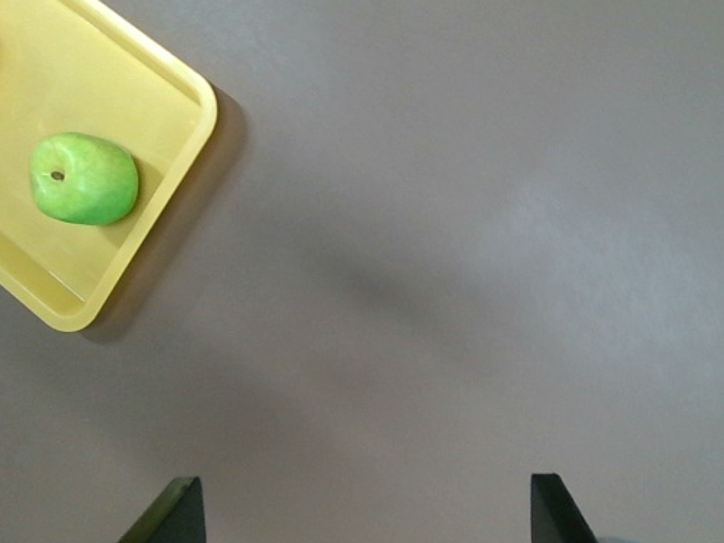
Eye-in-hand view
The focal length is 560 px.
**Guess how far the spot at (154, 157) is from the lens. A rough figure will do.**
The spot at (154, 157) appears at a camera distance of 0.52 metres.

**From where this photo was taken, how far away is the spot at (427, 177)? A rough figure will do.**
Measured from the camera, the spot at (427, 177) is 0.46 metres away.

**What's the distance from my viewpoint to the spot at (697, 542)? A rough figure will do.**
The range from the camera to the spot at (697, 542) is 0.41 metres.

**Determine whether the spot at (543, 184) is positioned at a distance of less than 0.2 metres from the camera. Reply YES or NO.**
NO

